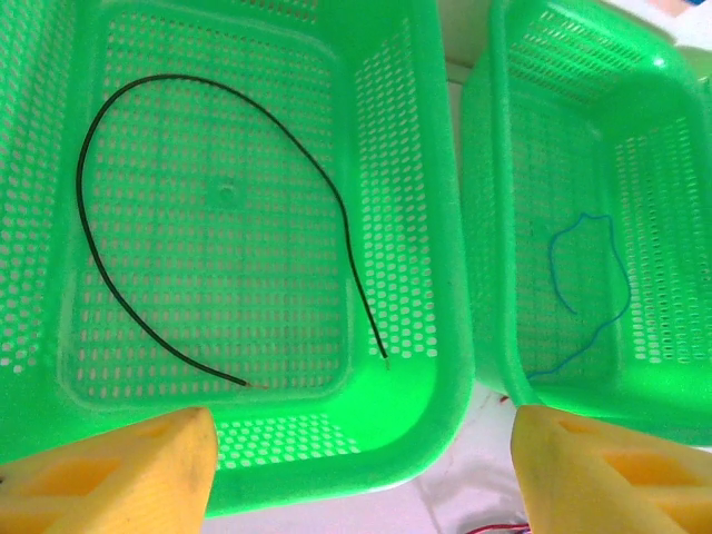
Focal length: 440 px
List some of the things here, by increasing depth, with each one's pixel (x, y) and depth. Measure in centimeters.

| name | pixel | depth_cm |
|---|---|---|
| green plastic basket | [213, 225] | 30.9 |
| green plastic basket | [586, 200] | 46.7 |

